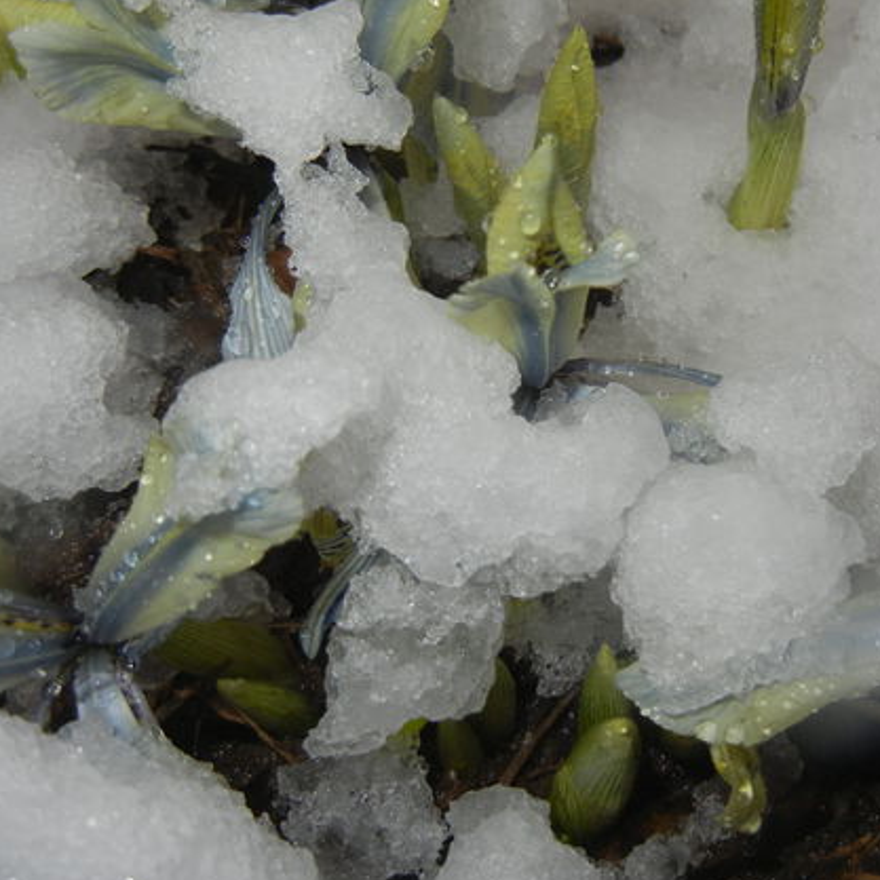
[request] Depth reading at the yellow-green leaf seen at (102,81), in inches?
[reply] Approximately 7.1 in.
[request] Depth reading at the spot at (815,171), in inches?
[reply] Approximately 9.0 in.
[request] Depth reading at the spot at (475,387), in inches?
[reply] Approximately 6.8 in.
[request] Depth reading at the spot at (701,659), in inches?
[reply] Approximately 6.4 in.
